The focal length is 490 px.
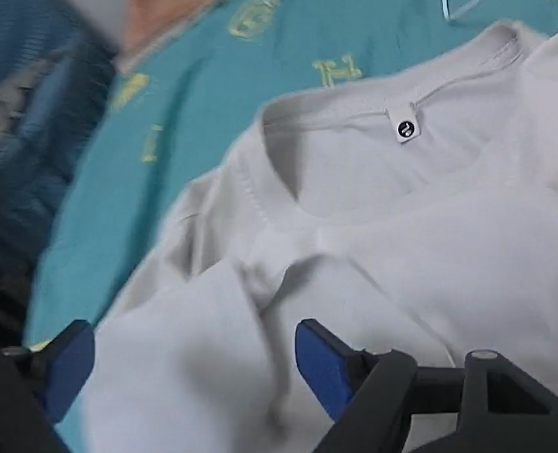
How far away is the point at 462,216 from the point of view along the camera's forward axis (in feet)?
0.619

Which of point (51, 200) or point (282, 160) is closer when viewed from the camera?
point (282, 160)

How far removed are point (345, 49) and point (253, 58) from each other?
10.7 centimetres

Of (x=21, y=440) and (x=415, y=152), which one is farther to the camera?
(x=415, y=152)

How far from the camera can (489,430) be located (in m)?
0.065

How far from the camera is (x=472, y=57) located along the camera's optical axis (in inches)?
10.99

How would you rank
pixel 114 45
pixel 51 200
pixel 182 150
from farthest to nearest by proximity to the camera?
pixel 114 45 → pixel 51 200 → pixel 182 150

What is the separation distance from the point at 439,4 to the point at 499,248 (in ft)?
0.835

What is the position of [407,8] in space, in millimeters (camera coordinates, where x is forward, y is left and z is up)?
(361, -112, 176)

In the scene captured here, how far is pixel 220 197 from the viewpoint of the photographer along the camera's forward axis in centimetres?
29.7

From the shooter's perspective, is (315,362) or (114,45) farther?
(114,45)

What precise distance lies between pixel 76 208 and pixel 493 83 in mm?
411

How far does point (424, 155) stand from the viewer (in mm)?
268

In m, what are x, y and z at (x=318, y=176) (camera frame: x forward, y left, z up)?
(0.302, -0.025, 0.031)

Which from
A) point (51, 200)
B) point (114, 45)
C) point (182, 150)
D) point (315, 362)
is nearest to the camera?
point (315, 362)

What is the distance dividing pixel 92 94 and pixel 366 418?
0.918 m

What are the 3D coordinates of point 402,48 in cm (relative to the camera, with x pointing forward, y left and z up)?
(33.8, -9.6, 13.1)

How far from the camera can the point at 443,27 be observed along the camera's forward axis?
0.329m

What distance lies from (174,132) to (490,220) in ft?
1.080

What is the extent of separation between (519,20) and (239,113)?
0.795 ft

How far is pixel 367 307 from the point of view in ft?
0.618

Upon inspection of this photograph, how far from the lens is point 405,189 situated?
0.261 metres

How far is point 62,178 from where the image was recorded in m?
0.801
